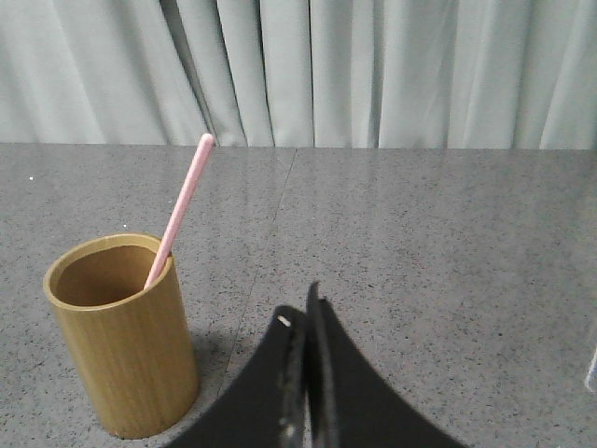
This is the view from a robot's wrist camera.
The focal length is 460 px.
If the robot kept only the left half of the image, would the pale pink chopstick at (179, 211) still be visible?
Yes.
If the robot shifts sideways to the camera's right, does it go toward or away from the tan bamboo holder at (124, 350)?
Away from.
